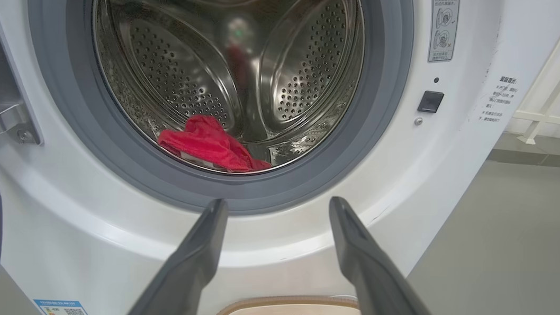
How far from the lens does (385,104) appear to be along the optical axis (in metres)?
0.271

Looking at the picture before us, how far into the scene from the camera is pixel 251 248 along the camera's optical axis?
1.236 feet

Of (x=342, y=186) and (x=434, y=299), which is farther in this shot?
(x=434, y=299)

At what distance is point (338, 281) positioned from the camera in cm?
41.0

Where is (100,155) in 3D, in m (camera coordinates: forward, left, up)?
(0.267, 0.189, 0.002)

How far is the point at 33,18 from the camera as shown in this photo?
0.199 metres

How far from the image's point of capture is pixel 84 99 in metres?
0.238

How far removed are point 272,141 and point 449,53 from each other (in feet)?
1.327

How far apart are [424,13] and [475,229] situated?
975mm

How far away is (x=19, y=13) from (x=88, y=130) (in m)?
0.103

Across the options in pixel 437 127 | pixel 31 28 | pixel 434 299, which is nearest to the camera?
pixel 31 28

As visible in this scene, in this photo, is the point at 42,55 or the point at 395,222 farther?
the point at 395,222

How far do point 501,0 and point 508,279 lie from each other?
2.890ft

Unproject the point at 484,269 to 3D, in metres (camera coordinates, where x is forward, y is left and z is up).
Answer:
(0.744, -0.626, -0.339)

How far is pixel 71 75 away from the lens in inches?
8.77

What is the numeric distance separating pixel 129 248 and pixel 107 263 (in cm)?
4.1

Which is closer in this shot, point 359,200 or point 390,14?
point 390,14

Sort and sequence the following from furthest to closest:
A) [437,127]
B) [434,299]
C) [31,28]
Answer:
[434,299]
[437,127]
[31,28]

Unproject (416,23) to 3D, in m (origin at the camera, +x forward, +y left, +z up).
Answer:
(0.230, -0.117, 0.116)

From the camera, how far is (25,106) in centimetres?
22.6

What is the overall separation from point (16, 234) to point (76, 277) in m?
0.091

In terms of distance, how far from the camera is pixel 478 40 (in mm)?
237

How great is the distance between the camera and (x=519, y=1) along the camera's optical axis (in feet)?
0.714
